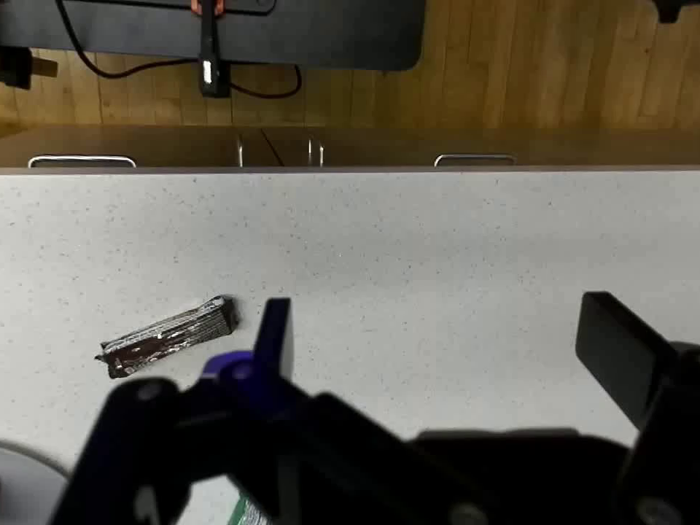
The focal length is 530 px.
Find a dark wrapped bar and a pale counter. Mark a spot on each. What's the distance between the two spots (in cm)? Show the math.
Dark wrapped bar: pixel (166, 338), depth ≈ 47.2 cm
Pale counter: pixel (389, 233), depth ≈ 51.2 cm
Offset in the image plane ≈ 22.3 cm
Depth offset = 51.2 − 47.2 = 4.0 cm
Distance = √(offset in the image plane² + depth offset²) = √(22.3² + 4.0²) = 22.7 cm
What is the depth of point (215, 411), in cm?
10.7
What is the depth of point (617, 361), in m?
0.137
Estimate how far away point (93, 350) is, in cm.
48.9
